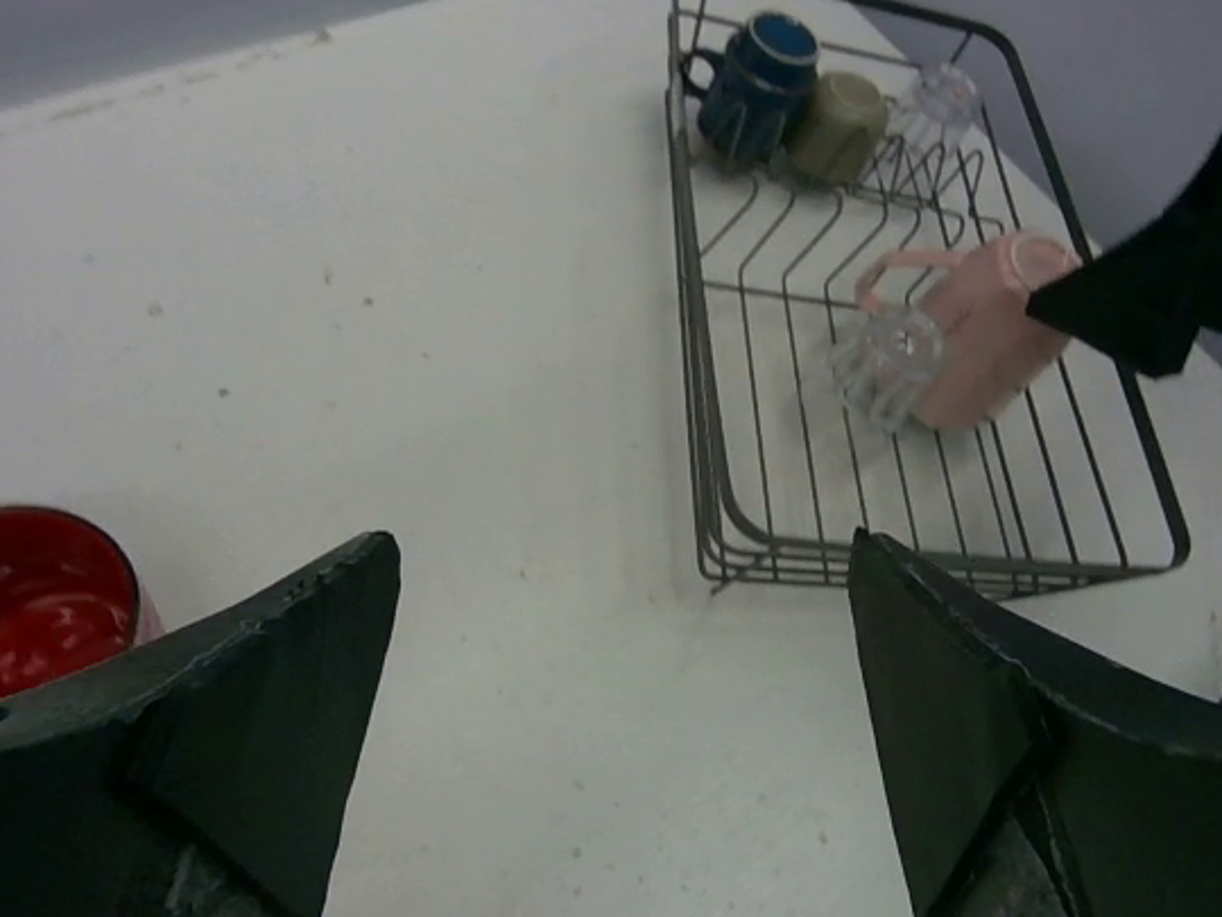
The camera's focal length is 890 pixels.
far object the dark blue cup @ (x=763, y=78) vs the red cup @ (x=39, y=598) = The dark blue cup.
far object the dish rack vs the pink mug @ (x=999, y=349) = The dish rack.
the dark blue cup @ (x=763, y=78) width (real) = 92 millimetres.
